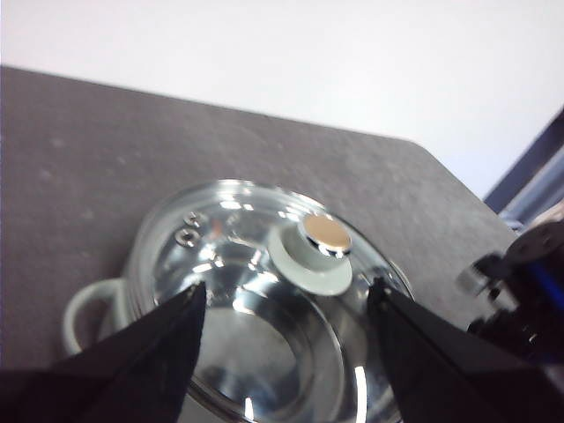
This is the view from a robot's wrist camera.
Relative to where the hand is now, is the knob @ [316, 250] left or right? Right, judging by the image.
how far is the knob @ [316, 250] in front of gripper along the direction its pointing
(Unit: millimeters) Still 133 millimeters.
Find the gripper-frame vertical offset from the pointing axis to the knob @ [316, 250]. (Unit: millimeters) The gripper should go 49 millimeters down.
